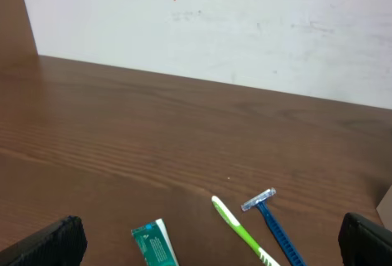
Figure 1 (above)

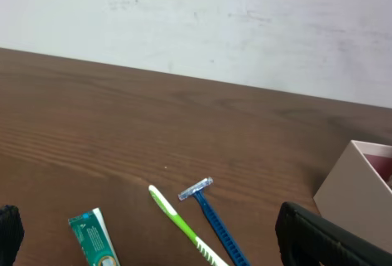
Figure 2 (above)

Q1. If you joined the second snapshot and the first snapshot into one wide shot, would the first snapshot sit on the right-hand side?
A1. no

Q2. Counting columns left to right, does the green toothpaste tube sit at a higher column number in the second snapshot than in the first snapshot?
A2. no

